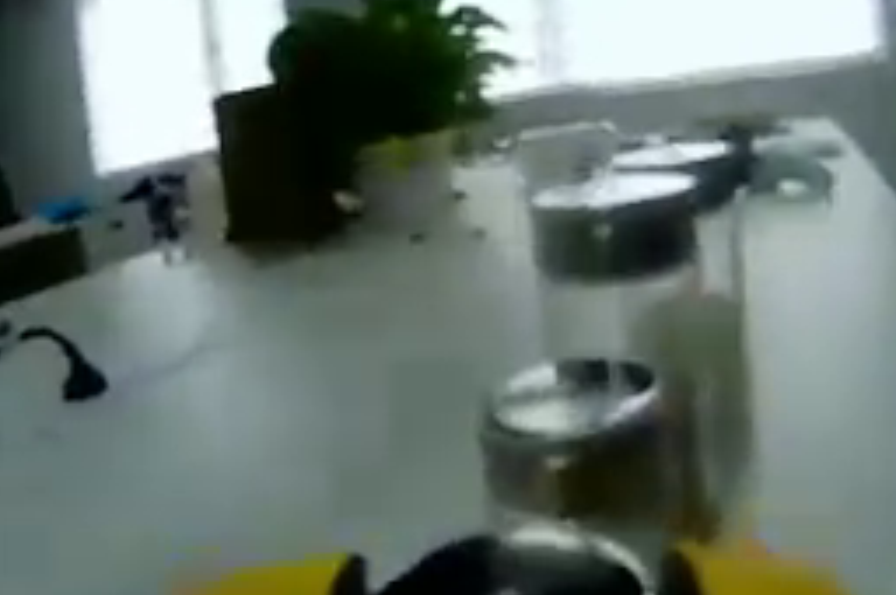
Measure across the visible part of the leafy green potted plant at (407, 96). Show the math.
Physical span ~ 30.0 cm
Opposite edges: (320, 146), (491, 50)
Span in the image = sqrt((491 - 320)**2 + (146 - 50)**2) = 196 px
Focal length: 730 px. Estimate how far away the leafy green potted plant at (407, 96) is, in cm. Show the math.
Depth = focal length * physical span / span in the image = 730 * 30.0 / 196 = 111.7 cm
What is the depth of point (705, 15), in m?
2.43
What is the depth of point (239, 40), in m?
3.35
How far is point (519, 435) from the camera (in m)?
0.15
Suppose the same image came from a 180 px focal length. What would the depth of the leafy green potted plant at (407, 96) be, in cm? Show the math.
Depth = focal length * physical span / span in the image = 180 * 30.0 / 196 = 27.6 cm
